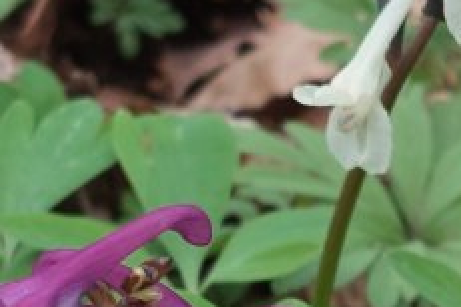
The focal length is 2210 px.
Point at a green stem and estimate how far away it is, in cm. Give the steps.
Pixel: (358, 178)
Edges: (314, 306), (426, 18)
Apparent span = sqrt((426 - 314)**2 + (306 - 18)**2) = 309 px
True span ~ 4.2 cm
Depth = focal length * true span / apparent span = 2210 * 4.2 / 309 = 30.0 cm
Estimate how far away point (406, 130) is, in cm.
39.1
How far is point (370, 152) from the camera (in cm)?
27.9
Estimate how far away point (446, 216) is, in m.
0.379
